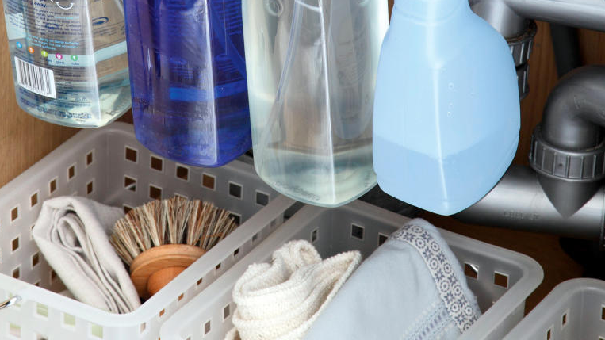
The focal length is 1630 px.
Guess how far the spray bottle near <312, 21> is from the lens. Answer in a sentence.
Looking through the camera, the spray bottle near <312, 21> is about 96.4 cm away.
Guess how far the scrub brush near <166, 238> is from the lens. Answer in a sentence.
Looking through the camera, the scrub brush near <166, 238> is about 118.6 cm away.
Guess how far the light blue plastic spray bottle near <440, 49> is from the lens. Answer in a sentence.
Looking through the camera, the light blue plastic spray bottle near <440, 49> is about 91.3 cm away.
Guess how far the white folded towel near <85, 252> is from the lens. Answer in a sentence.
Looking through the camera, the white folded towel near <85, 252> is about 116.5 cm away.
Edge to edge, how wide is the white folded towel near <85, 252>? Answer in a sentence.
Measured across, the white folded towel near <85, 252> comes to 6.2 cm.
